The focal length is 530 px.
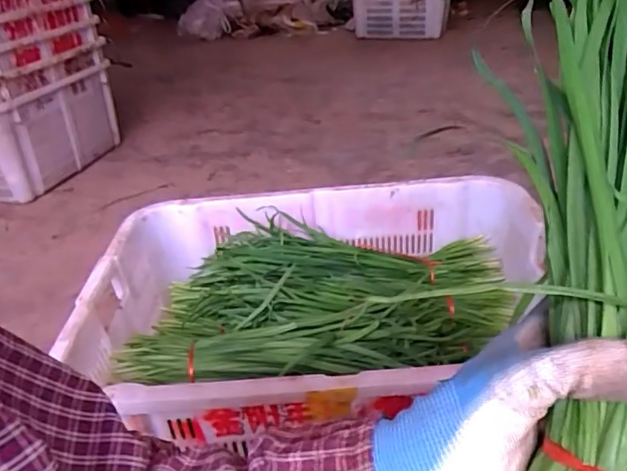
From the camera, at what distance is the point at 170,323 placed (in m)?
0.866

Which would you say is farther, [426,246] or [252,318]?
[426,246]

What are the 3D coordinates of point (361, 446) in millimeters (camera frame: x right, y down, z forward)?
(22, 99, 252)

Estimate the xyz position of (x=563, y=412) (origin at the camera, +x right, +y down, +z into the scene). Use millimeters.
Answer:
(112, 79, 238)

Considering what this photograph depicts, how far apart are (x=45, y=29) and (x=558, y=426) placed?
1556 millimetres

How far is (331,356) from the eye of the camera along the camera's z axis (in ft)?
2.239

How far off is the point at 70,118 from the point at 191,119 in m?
0.441

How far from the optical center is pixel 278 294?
0.773m

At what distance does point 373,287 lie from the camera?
82.9cm

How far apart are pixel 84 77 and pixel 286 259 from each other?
107.1 centimetres

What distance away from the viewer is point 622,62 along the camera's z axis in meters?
0.265

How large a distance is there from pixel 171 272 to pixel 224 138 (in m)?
0.993

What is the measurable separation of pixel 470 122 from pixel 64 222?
4.420ft

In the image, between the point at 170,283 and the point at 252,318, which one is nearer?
the point at 252,318

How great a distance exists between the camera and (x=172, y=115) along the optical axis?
6.510 feet

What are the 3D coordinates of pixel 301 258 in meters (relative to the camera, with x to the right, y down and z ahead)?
(-0.019, 0.037, 0.858)

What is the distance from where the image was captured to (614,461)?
8.31 inches

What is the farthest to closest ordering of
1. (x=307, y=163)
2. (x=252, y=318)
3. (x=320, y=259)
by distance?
1. (x=307, y=163)
2. (x=320, y=259)
3. (x=252, y=318)

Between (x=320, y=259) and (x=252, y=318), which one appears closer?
(x=252, y=318)

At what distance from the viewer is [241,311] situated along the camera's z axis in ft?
2.598

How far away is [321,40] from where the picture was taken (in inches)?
104.00

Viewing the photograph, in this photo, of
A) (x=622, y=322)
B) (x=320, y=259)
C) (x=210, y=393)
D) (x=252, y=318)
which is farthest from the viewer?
(x=320, y=259)

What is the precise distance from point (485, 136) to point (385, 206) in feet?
3.466
